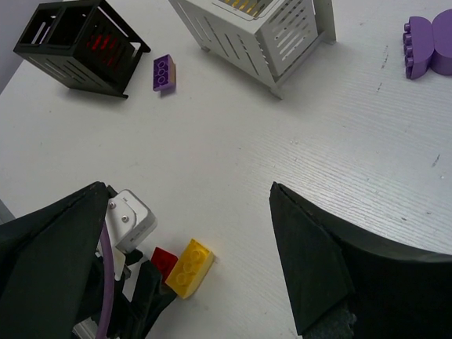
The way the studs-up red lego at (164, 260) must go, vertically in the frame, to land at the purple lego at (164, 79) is up.
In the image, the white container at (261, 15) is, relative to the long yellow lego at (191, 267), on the right.
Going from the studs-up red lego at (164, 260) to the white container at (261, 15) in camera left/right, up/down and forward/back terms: 10.8 centimetres to the right, 27.4 centimetres up and 7.2 centimetres back.
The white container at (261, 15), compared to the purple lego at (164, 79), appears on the right side in the image.
